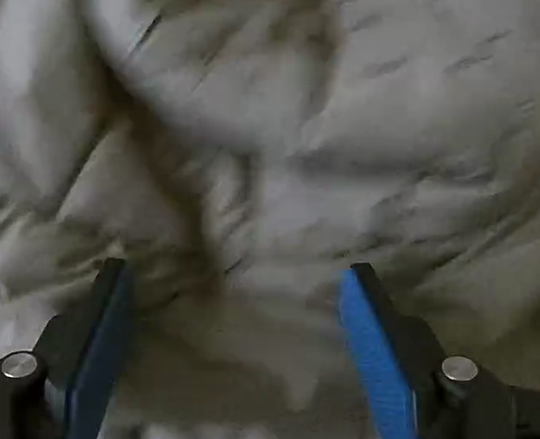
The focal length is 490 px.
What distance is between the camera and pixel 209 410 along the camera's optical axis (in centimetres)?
11.7

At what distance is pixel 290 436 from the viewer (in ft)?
0.387

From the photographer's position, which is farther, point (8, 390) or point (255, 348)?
point (255, 348)

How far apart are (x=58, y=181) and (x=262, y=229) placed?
0.179 feet

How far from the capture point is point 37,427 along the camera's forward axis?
6.5cm

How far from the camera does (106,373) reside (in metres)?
0.085

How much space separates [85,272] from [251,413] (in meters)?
0.055

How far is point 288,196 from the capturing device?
0.425 ft

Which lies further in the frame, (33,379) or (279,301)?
(279,301)

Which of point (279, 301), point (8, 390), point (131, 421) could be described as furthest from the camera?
point (279, 301)

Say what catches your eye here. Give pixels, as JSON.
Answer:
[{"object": "jacket", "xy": [242, 73]}]

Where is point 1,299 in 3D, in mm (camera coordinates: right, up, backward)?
(-66, -22, -108)

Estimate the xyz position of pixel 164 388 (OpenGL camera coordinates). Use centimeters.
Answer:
(-2.6, -4.3, -11.7)

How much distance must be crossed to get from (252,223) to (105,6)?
71mm

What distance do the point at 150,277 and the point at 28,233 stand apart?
33 mm

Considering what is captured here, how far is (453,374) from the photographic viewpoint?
7.6 centimetres

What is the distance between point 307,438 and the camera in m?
0.119

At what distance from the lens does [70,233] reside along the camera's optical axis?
115 mm
